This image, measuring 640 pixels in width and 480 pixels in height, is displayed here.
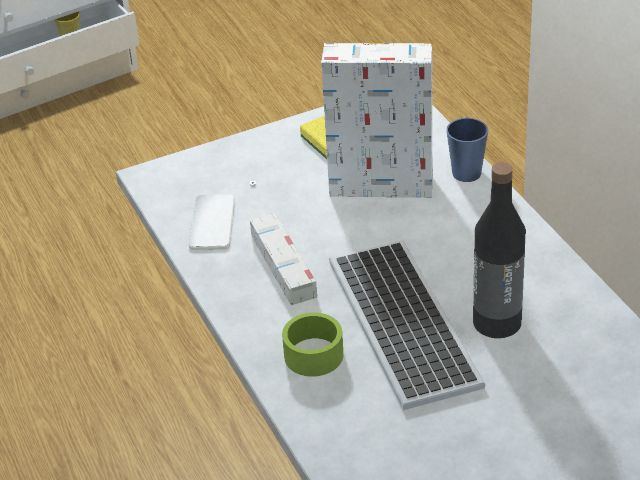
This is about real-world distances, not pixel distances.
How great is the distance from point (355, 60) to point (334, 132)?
0.15 meters

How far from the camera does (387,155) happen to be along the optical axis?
8.357 feet

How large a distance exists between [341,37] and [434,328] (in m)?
2.58

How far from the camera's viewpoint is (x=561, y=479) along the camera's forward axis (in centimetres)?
209.4

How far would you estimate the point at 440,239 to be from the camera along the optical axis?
251.0 centimetres

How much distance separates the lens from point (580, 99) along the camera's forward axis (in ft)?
9.42

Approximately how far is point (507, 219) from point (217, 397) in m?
1.53

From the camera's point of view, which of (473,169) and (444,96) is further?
(444,96)

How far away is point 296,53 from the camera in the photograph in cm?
471.7

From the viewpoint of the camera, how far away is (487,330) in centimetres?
231.5

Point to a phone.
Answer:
(212,222)

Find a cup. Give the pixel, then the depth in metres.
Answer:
(467,148), 2.569 metres

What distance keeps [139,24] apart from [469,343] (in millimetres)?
2849

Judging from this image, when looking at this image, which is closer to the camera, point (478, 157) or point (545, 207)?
point (478, 157)

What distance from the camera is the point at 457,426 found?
218.2cm

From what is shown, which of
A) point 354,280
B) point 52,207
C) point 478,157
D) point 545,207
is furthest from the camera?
point 52,207

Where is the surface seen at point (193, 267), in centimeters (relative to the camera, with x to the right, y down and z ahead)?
(-21.0, 4.6, 248.8)

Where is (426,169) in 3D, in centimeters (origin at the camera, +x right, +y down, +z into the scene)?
(18.2, -12.1, 255.9)

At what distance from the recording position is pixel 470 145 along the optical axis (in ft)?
8.41
